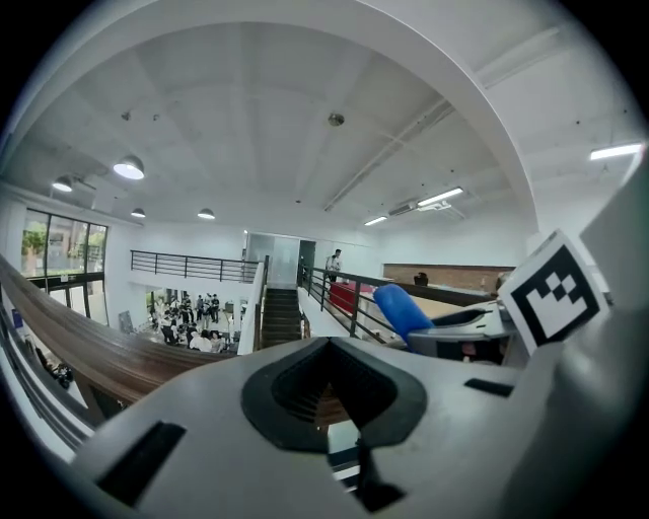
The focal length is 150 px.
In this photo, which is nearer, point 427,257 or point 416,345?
point 416,345

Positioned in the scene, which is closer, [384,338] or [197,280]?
[384,338]

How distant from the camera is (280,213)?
5783 millimetres

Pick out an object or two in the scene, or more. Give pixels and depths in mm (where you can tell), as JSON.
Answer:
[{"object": "handrail", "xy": [72, 347]}, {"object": "cloth", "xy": [403, 310], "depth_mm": 187}]

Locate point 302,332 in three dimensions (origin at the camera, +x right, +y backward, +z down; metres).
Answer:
(-0.769, -4.498, 2.293)

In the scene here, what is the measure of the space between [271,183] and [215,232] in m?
2.978

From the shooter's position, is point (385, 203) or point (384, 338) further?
point (385, 203)

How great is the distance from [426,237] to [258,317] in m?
5.910

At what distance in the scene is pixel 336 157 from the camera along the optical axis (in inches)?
125.52

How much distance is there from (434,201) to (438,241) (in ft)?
5.884

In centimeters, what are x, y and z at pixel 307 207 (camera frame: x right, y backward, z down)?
(-80.0, -607.0, -217.4)

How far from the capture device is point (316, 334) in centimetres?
304.9

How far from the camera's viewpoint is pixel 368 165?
3012mm

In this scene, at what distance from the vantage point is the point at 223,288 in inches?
203.01

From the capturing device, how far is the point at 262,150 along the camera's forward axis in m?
3.037

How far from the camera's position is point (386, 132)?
7.223 ft

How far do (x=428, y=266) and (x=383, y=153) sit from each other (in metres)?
3.941

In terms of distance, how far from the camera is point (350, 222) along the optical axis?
664.3cm
